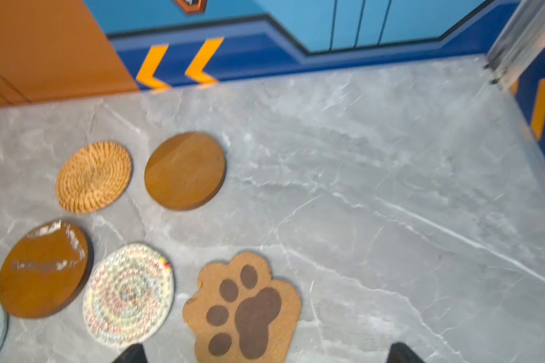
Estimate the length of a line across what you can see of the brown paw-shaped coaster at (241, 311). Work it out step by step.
Physical span ≈ 11.7 cm
Edges: (190, 299), (293, 333)
Span in the image = √((293 - 190)² + (333 - 299)²) = 108 px
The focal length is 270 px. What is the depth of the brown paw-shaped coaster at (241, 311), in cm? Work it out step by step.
Distance = focal length · physical span / span in the image = 270 · 11.7 / 108 = 29.2 cm
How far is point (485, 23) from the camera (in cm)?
38.9
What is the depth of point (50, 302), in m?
0.308
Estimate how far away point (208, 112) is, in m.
0.410
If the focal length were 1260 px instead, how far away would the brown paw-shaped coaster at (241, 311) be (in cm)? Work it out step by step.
Distance = focal length · physical span / span in the image = 1260 · 11.7 / 108 = 136.5 cm
